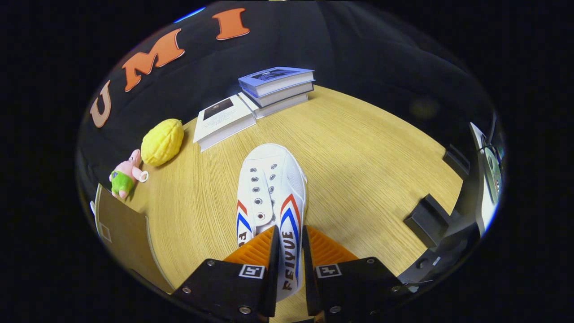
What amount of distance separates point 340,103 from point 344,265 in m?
0.377

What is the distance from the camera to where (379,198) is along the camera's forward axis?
0.148 meters

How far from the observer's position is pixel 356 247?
0.386 ft

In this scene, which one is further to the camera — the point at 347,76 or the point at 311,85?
the point at 347,76

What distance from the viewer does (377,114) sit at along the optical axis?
0.270m

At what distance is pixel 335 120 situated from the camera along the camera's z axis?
0.900ft

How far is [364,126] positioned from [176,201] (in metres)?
0.392

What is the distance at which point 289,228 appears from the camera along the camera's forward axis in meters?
0.117

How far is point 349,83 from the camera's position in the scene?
0.669 meters

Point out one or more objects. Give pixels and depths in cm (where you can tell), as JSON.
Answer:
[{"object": "white shoe", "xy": [271, 188], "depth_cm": 15.1}, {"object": "brown flat panel", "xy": [121, 229]}, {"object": "wooden table", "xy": [359, 152], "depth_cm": 20.4}, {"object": "yellow bumpy toy", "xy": [162, 141]}]

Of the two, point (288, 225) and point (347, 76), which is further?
point (347, 76)

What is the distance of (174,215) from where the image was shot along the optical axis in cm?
18.8

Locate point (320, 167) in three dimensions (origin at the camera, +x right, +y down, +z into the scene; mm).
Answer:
(40, 0, 199)

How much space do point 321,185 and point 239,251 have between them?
0.421 feet

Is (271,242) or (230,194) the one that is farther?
(230,194)

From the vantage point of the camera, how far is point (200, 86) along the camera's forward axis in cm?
46.8

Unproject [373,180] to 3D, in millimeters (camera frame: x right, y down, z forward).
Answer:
(105, 18, 167)

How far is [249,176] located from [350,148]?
15.4 centimetres
